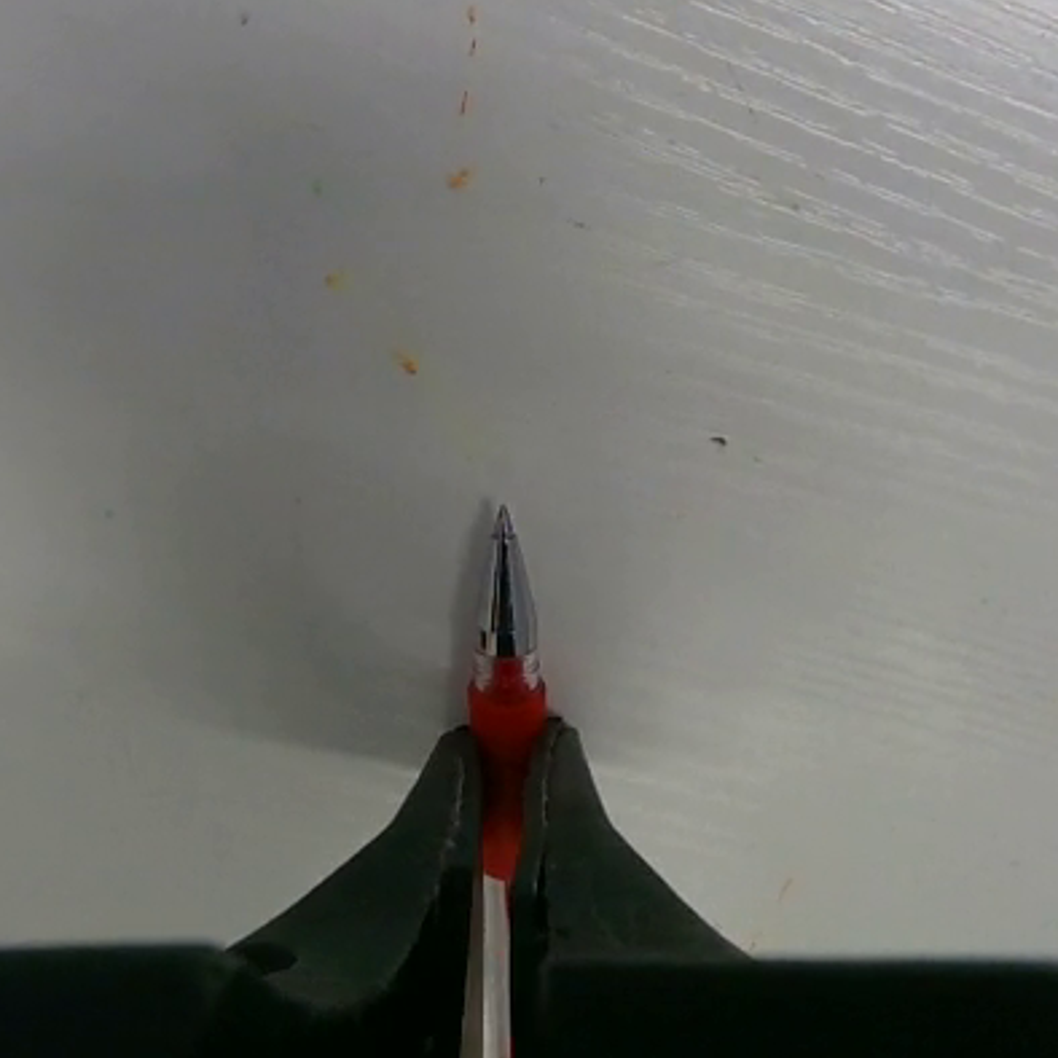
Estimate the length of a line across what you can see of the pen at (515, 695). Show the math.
Actual span ≈ 1.0 cm
Endpoints: (468, 695), (543, 695)
Span in the image = 543 − 468 = 75 px
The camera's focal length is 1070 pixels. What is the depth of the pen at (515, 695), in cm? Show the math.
Distance = focal length × actual span / span in the image = 1070 × 1.0 / 75 = 14.3 cm
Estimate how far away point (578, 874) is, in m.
0.092
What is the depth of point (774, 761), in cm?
15.3
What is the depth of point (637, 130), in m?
0.114
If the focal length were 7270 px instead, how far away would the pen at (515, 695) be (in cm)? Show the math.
Distance = focal length × actual span / span in the image = 7270 × 1.0 / 75 = 96.9 cm
